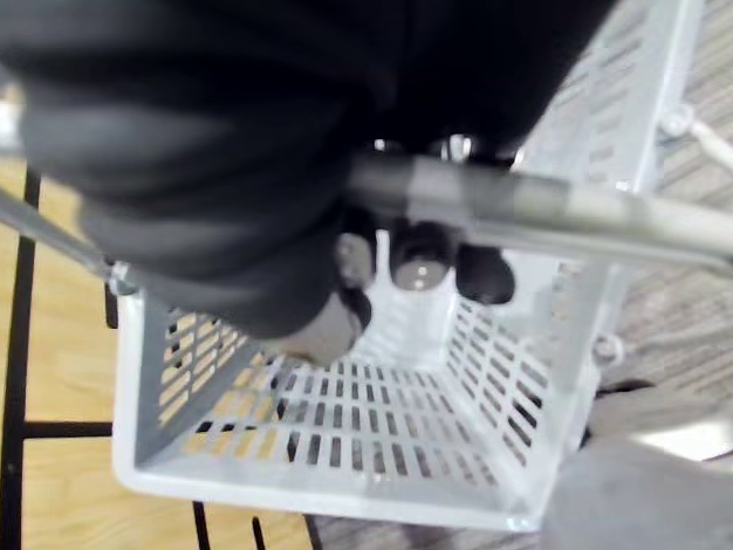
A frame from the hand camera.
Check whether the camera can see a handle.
Yes.
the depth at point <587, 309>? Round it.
7 inches.
